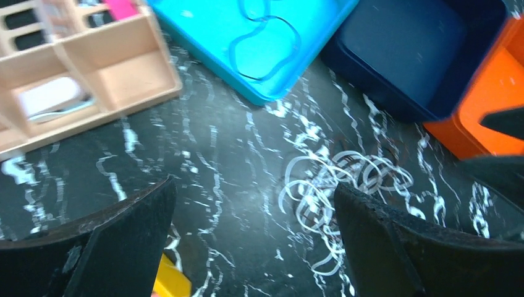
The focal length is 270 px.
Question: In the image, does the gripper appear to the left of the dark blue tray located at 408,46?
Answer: yes

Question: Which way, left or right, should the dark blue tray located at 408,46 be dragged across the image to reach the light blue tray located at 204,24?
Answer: left

